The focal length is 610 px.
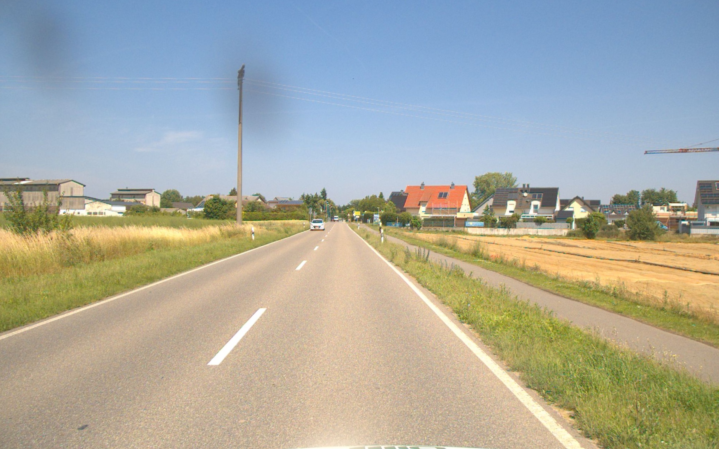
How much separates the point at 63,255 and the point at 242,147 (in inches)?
1084

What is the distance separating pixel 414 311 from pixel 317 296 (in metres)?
2.44

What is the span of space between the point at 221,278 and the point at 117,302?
4.43 meters

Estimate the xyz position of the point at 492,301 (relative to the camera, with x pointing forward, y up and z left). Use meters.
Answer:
(11.59, -1.39, -2.53)

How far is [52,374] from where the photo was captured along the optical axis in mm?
6103

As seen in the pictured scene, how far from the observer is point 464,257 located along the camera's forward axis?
114 feet

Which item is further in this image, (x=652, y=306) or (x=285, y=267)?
(x=285, y=267)

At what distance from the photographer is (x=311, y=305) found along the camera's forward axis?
11.0 meters

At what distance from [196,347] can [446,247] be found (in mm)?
39678

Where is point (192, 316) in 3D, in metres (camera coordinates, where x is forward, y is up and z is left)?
(9.61, -1.38, 2.63)

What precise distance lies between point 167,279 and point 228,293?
3.84 metres

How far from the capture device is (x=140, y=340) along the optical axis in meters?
7.72

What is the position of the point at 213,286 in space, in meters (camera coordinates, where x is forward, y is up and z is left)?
(13.77, -1.35, 3.28)

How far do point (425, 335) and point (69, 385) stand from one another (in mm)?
4448

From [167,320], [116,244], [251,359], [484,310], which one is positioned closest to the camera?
[251,359]

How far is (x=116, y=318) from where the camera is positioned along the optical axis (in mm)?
9498

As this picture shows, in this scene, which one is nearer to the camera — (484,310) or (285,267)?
(484,310)

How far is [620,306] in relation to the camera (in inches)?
584

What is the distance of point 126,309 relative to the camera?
10.4 meters

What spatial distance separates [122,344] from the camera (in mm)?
7526

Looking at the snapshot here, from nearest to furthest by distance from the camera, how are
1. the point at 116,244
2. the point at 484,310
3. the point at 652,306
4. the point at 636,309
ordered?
the point at 484,310, the point at 636,309, the point at 652,306, the point at 116,244

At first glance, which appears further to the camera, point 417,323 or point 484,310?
point 484,310

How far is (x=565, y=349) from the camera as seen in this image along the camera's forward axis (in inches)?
266
